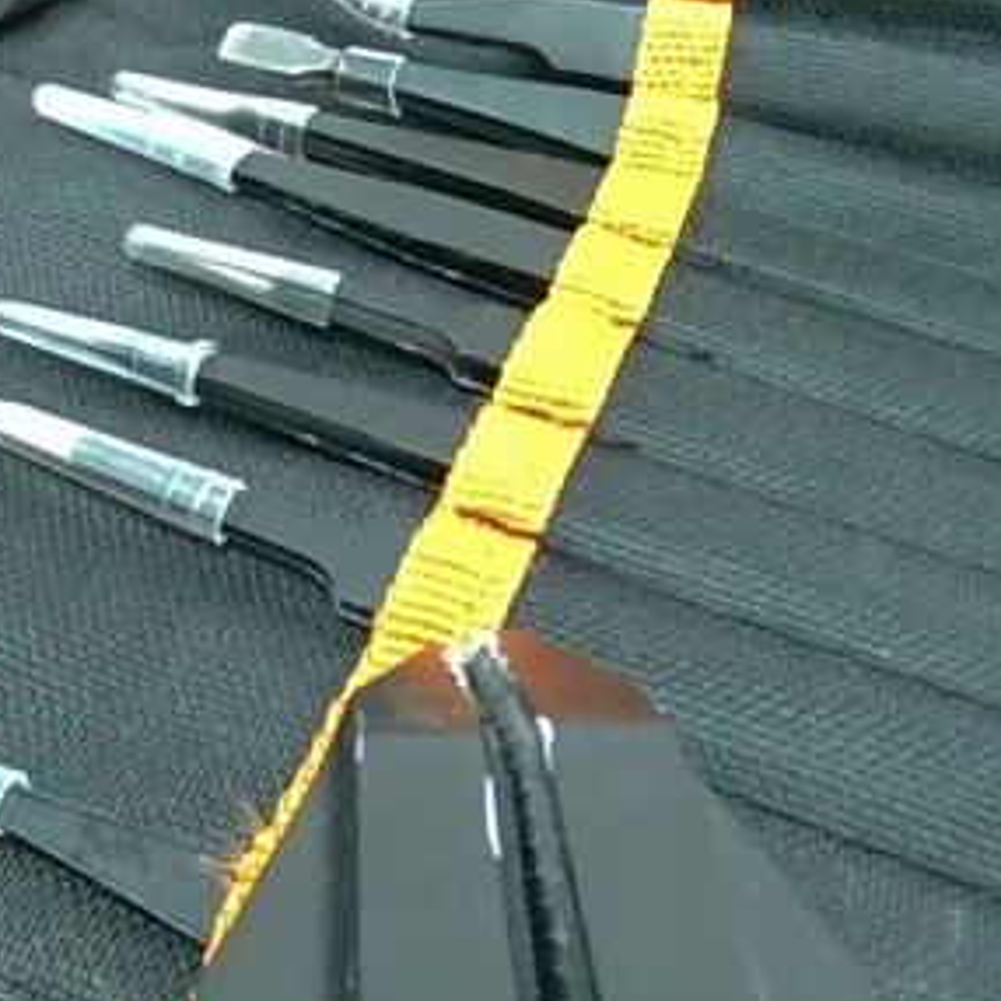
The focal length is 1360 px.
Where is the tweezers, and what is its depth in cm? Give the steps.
Position in the image: (530, 183)
Edges: (115, 80), (590, 198)
Span in the image = sqrt((590 - 115)^2 + (198 - 80)^2) = 489 px
Real span: about 5.7 cm
Depth = focal length * real span / span in the image = 1360 * 5.7 / 489 = 15.9 cm
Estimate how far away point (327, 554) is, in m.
0.114
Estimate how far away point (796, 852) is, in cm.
9.9
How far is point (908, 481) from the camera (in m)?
0.120
